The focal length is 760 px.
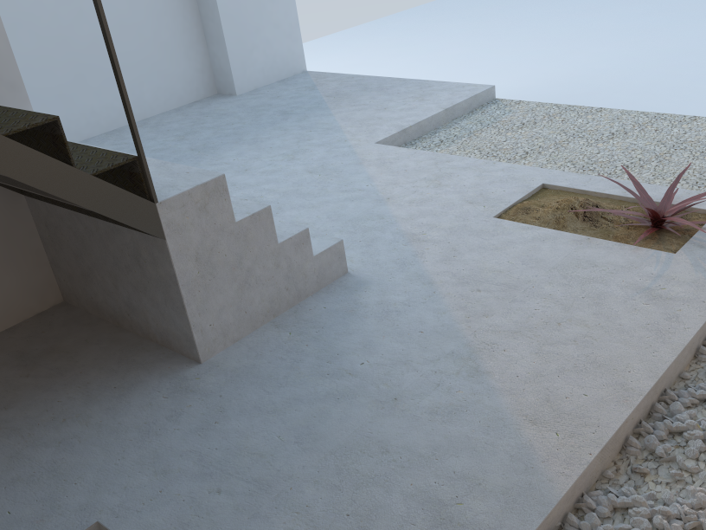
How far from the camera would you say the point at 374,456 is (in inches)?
101

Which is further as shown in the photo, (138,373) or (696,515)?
(138,373)

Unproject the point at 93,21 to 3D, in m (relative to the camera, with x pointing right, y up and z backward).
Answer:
(-2.19, 2.05, -6.70)

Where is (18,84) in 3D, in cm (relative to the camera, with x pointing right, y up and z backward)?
(-153, 82, -363)

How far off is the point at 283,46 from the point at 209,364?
5.33 meters

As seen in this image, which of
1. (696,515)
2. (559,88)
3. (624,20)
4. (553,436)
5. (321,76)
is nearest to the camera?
(696,515)

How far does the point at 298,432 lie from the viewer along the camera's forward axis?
9.00ft

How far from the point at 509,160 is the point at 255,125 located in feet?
7.58

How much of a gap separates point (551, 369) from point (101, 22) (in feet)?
6.60

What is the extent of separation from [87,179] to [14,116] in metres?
0.32

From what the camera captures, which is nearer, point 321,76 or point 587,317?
point 587,317

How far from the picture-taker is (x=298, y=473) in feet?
8.35

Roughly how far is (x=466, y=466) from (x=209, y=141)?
443 cm

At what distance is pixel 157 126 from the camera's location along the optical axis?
6.94 m

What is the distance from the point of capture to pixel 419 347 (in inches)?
123

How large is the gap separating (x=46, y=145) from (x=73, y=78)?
14.0 ft

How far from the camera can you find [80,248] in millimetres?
3570

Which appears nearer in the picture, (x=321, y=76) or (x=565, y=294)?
(x=565, y=294)

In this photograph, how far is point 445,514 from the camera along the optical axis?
228cm

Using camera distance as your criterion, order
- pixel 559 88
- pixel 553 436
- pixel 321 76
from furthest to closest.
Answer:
pixel 559 88 > pixel 321 76 > pixel 553 436

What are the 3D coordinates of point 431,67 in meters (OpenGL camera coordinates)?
(1.11, 2.77, -10.92)

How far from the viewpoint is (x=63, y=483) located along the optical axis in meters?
2.68

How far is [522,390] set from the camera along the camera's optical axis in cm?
278
